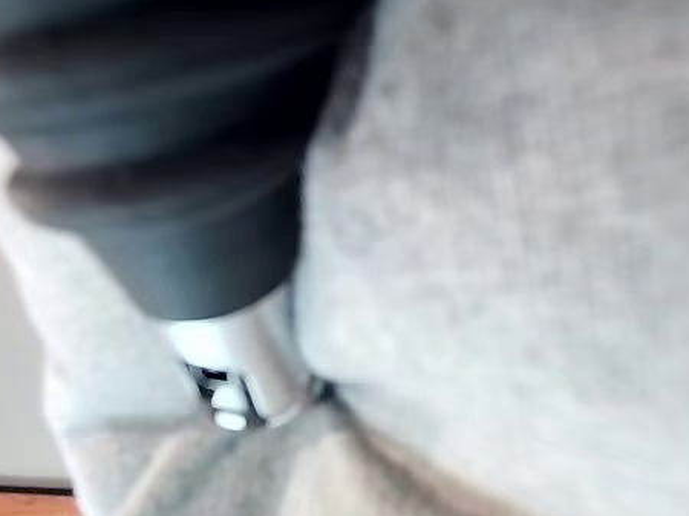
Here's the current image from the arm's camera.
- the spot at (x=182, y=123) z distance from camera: 6.1 centimetres
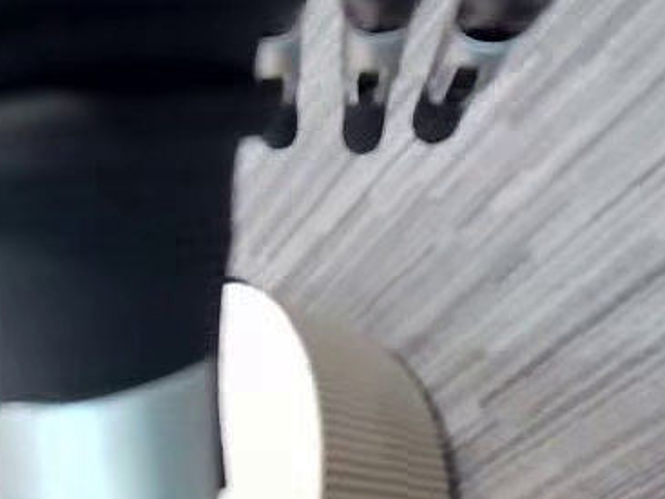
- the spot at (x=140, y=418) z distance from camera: 5.9 centimetres
